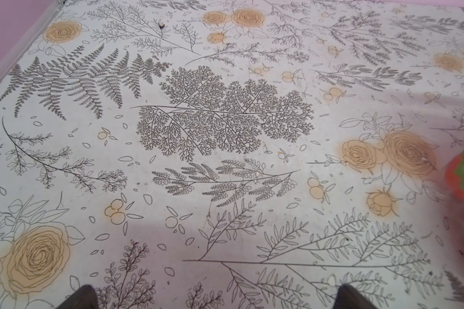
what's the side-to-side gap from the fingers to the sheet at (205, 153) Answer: My estimate is 1.1 cm to the left.
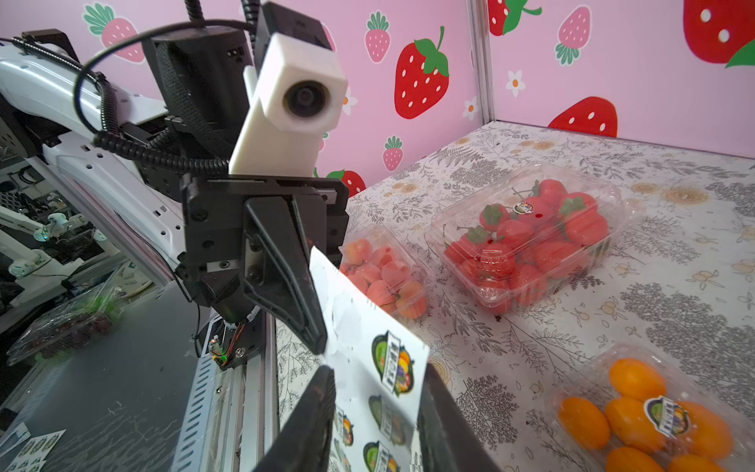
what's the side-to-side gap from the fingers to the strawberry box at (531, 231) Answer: My estimate is 18.8 cm to the right.
